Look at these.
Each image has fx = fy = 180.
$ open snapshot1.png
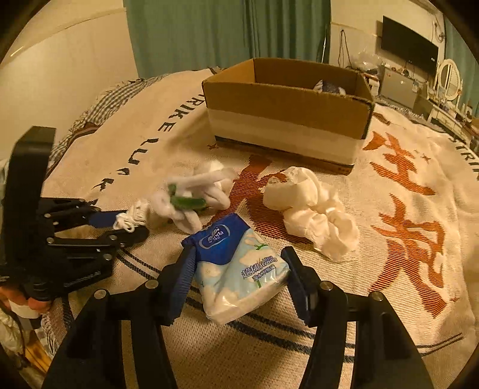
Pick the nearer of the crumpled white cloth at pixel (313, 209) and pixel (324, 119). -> crumpled white cloth at pixel (313, 209)
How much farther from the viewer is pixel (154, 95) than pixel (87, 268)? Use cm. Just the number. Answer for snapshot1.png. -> 29.6
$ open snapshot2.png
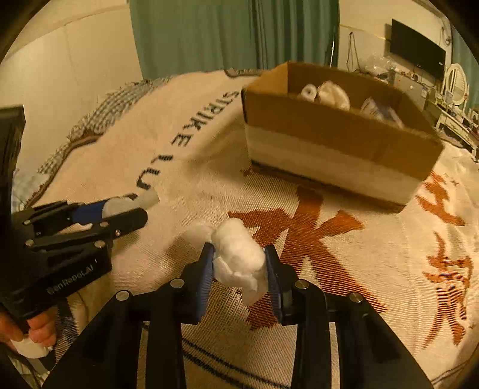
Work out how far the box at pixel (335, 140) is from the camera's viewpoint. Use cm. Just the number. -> 14.1
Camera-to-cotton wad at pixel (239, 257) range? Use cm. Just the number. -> 10.6
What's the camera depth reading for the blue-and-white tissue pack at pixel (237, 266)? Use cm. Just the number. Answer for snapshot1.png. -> 9.7
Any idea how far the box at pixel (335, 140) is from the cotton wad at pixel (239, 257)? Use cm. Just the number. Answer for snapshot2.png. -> 12.6
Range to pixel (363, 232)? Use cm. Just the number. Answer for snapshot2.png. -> 15.1
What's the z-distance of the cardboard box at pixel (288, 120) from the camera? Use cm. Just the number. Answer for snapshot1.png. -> 19.1
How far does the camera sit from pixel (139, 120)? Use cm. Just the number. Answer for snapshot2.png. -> 29.8
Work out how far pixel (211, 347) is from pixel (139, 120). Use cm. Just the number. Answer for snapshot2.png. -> 37.1
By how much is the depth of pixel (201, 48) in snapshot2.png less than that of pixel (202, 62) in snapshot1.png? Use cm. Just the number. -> 17.3
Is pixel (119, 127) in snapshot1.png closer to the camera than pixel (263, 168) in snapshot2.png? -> nope
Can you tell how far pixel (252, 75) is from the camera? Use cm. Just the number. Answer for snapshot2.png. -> 48.0
